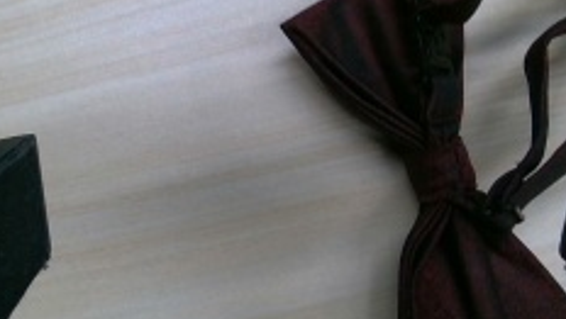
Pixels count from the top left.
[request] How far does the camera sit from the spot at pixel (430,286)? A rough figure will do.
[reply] 144 mm
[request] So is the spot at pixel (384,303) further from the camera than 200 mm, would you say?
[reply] No
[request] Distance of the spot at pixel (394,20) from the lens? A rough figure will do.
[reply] 150 mm
